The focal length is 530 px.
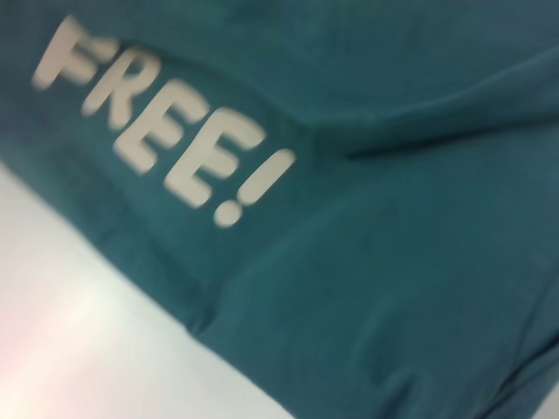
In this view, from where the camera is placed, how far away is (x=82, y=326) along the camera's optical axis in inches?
11.30

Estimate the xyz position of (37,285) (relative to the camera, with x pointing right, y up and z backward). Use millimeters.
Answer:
(-140, -42, -302)

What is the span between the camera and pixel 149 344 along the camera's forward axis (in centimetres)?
27.4

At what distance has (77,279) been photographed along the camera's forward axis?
0.973 ft

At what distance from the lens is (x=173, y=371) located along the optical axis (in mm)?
266

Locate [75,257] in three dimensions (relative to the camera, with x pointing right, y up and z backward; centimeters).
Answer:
(-11.8, -2.6, -30.1)

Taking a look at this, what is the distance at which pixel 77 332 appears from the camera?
0.943 ft

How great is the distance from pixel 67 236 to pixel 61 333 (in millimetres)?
55

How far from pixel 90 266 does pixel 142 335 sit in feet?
0.17

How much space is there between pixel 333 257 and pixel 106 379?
0.13 m

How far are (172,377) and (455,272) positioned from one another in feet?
0.48

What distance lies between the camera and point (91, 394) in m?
0.27

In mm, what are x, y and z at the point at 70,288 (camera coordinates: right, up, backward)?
(-119, -43, -296)

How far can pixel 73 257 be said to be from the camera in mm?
301

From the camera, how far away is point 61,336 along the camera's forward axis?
0.948 ft

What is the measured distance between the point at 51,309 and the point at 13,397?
0.162 ft

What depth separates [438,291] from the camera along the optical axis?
0.779 feet
